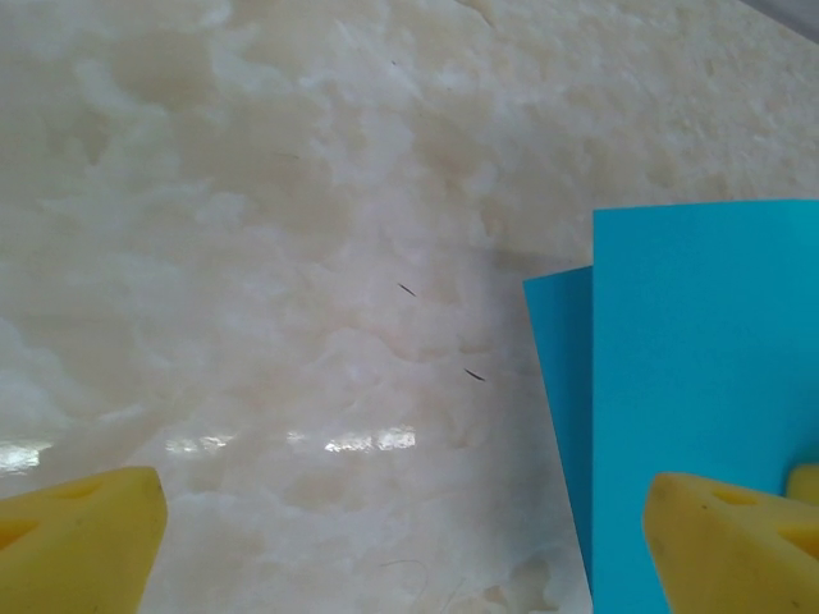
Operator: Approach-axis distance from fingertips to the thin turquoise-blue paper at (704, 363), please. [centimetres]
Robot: 7.3 centimetres.
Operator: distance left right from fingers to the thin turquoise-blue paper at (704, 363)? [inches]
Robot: Right: 3.9 inches.
